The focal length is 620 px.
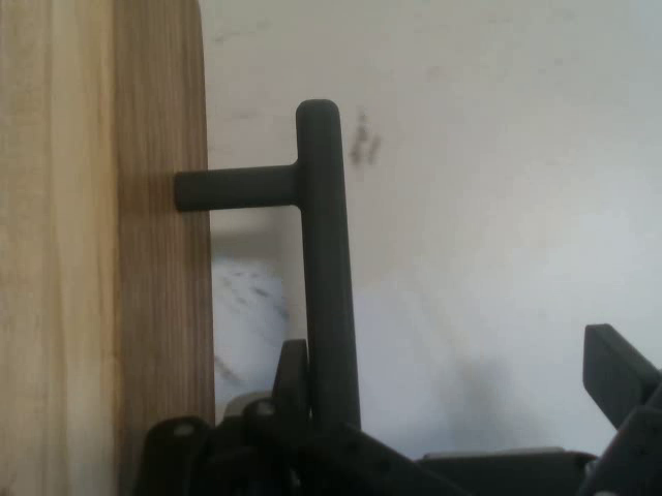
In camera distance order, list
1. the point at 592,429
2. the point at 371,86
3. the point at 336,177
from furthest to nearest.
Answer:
the point at 371,86
the point at 592,429
the point at 336,177

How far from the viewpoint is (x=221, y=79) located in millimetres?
282

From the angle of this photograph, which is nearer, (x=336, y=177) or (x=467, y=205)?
(x=336, y=177)

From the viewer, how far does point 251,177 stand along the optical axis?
0.611 ft

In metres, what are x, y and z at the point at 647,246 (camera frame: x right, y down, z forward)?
(0.130, 0.000, 0.261)

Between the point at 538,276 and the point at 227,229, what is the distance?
13.3cm

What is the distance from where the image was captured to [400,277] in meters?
0.264

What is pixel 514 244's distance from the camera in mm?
264

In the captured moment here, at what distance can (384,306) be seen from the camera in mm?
262

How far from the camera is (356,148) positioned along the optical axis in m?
0.275

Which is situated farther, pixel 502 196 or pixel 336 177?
pixel 502 196

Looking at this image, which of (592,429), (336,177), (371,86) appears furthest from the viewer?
(371,86)

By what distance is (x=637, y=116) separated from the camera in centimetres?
27.1

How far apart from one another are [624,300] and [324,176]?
0.150 m

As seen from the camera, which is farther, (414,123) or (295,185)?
(414,123)

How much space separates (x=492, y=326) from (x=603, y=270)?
51 millimetres

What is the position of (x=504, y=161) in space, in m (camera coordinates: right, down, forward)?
(0.074, -0.037, 0.270)

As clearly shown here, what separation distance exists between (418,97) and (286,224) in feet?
0.267

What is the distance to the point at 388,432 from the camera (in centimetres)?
25.5

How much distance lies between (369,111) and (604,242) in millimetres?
114

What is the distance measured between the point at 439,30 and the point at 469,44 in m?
0.015

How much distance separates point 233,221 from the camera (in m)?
0.270

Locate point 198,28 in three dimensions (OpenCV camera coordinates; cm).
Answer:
(-5.7, -9.4, 26.9)
